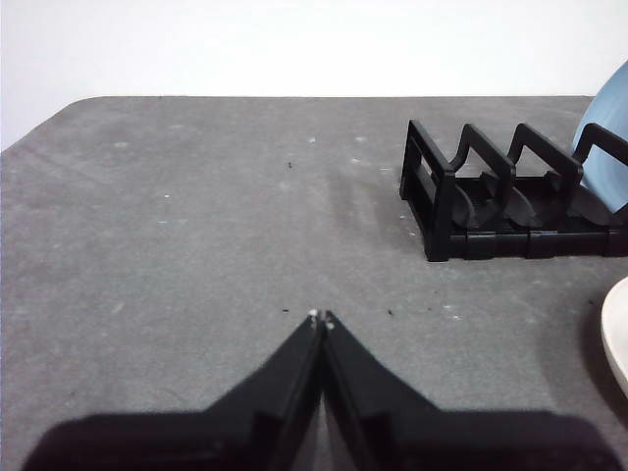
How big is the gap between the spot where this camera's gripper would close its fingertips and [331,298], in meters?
0.19

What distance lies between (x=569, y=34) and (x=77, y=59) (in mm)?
792

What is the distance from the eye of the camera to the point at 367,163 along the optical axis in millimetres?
521

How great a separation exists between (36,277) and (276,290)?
0.18 meters

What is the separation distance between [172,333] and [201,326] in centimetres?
1.9

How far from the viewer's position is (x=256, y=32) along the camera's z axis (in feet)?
2.31

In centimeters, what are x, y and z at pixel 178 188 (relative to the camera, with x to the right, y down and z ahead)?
(-14.7, -4.9, 45.7)

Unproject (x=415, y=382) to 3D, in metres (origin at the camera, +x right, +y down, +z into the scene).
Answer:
(0.055, 0.086, 0.262)

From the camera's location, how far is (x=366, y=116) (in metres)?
0.67

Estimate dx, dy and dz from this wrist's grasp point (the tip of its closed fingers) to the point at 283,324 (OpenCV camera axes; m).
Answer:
(-0.026, 0.032, 0.165)

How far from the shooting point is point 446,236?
0.35m

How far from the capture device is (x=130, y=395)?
25.0 cm

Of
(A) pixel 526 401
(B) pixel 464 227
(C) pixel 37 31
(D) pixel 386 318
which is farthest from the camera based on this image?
(C) pixel 37 31

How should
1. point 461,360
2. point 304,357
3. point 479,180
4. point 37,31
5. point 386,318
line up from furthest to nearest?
point 37,31
point 479,180
point 386,318
point 461,360
point 304,357

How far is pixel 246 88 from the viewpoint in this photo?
74.5 cm

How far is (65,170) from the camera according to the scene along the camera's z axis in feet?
1.60

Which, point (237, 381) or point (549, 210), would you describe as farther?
point (549, 210)

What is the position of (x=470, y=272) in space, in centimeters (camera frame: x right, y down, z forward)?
(11.7, 2.8, 35.0)

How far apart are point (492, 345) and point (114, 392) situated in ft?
0.75

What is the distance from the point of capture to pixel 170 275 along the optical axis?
33.9 cm

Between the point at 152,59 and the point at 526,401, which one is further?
the point at 152,59

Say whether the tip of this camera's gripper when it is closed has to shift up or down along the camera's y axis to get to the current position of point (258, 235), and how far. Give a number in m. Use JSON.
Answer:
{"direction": "up", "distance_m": 0.028}

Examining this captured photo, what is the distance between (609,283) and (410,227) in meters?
0.16

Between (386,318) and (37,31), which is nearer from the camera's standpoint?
(386,318)

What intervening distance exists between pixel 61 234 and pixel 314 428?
352mm

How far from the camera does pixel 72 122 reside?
62.1 cm

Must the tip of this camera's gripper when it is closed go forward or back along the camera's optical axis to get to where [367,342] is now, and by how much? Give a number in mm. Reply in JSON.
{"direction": "forward", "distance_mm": 154}
